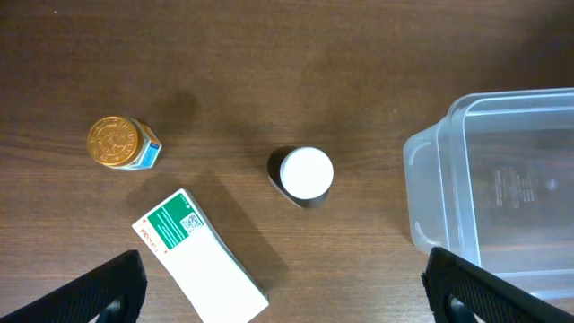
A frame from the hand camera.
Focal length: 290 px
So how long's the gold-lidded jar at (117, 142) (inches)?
around 2.3 inches
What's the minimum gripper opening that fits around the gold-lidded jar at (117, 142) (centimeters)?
around 4.1 centimeters
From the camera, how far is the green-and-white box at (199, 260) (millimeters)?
around 236 millimeters
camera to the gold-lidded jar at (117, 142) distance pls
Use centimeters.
around 22.0 centimeters
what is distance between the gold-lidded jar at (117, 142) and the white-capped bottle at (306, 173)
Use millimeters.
around 152 millimeters
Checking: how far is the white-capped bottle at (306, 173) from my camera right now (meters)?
around 0.164 meters
